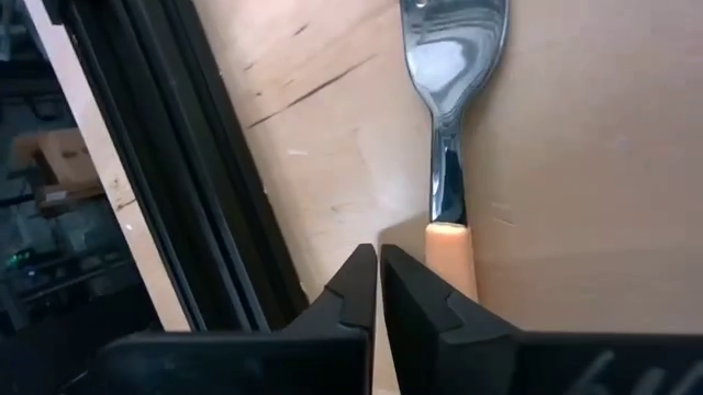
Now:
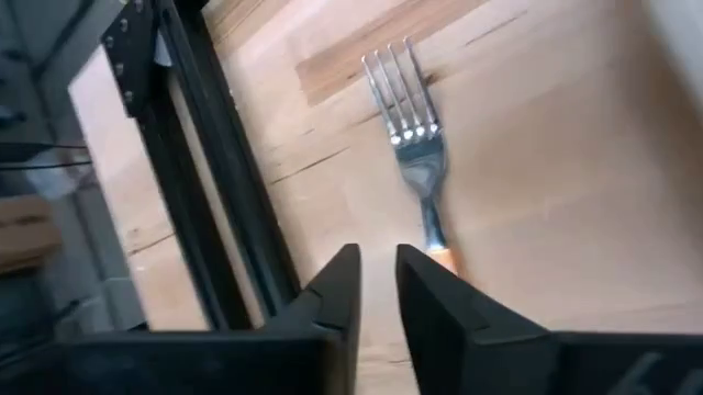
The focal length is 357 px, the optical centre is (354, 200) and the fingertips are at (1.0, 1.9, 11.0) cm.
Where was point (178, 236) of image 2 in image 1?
[141, 200]
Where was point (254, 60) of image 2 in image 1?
out of view
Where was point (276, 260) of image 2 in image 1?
[253, 251]
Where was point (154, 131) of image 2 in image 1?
[85, 43]
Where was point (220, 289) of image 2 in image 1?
[190, 276]
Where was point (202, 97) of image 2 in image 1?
out of view
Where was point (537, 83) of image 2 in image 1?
out of view
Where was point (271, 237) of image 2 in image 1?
[248, 216]
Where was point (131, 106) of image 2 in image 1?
[49, 8]
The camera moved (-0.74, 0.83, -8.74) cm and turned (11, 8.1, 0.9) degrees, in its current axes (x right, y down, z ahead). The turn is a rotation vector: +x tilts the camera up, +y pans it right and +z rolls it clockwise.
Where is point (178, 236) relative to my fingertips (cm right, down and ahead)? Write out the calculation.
In image 1: (141, 200)
Lens distortion: small
Without the rotation = (141, 200) rotated by (-11, -8.1, -0.9) degrees = (61, 277)
Disparity in x = 61 - 178 = -117 px
Pixels from centre = 61 - 354 = -293 px
Depth = (focal length × move right - pixels from centre × move ahead) / disparity = (357 × (-0.74) - (-293) × (-8.74)) / (-117) = (-264.18 - 2560.82) / (-117) = -2825 / (-117) = 24.1 cm
Right of the camera = (x - centre x) × depth / focal length = (178 - 354) × 24.1 / 357 = -11.9 cm
Down from the camera = (y - centre y) × depth / focal length = (236 - 200) × 24.1 / 357 = 2.4 cm
From the fingertips = (right, down, depth) - fingertips = (-11.9, 2.4, 24.1) - (1.0, 1.9, 11.0) = (-12.9, 0.5, 13.1) cm
Would closing now pinch that exact spot? no
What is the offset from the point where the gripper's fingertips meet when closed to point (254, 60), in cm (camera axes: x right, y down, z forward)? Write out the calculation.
In image 1: out of view, so can't triangulate
Depth by eye ≈ 21.0 cm
Right of the camera = (x - centre x) × depth / focal length = (254 - 354) × 21.0 / 357 = -5.9 cm
Down from the camera = (y - centre y) × depth / focal length = (60 - 200) × 21.0 / 357 = -8.2 cm
From the fingertips = (right, down, depth) - fingertips = (-5.9, -8.2, 21.0) - (1.0, 1.9, 11.0) = (-6.9, -10.1, 10.0) cm
Would closing now pinch that exact spot? no
